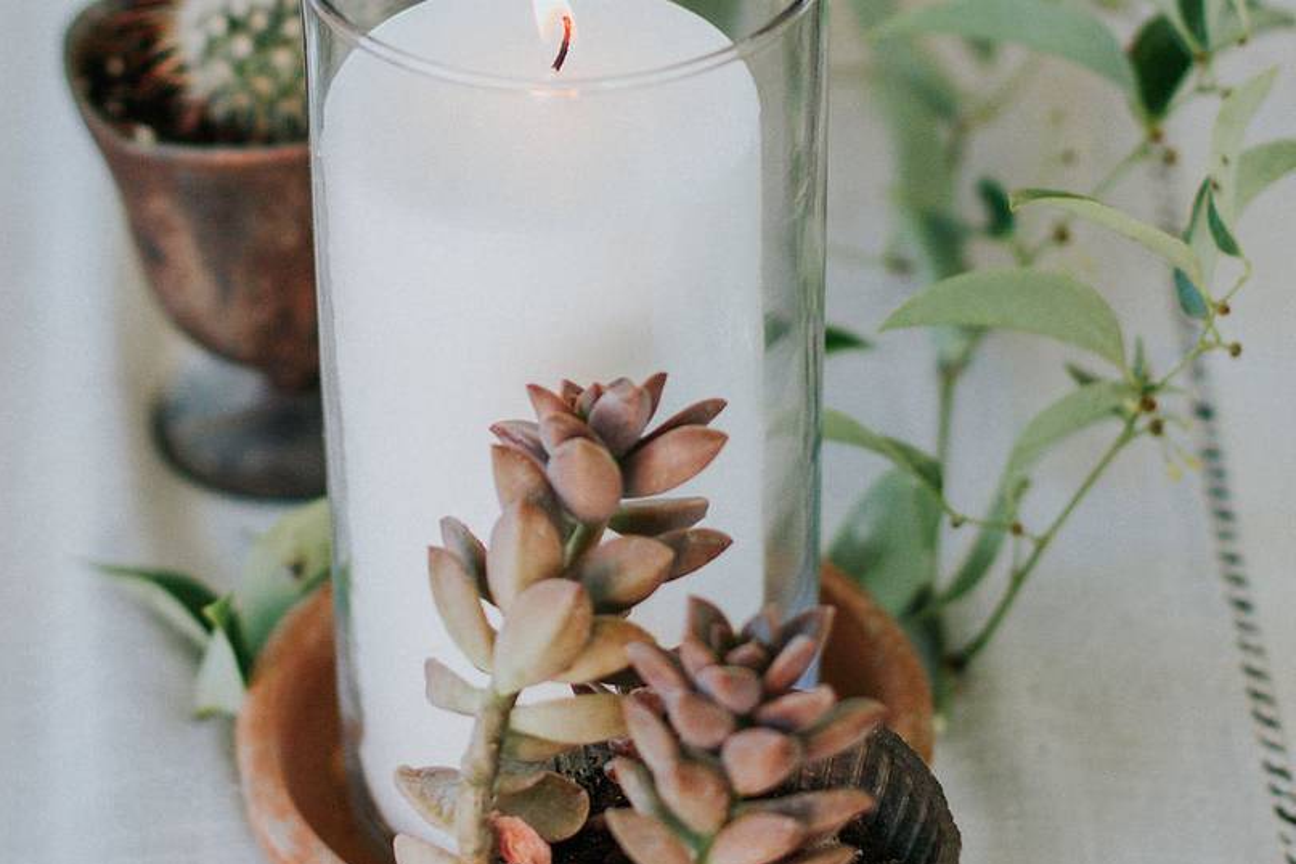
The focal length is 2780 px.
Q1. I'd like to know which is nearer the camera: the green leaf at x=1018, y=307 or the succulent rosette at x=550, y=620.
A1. the succulent rosette

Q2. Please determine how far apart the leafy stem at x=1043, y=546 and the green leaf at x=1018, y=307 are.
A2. 0.081 m

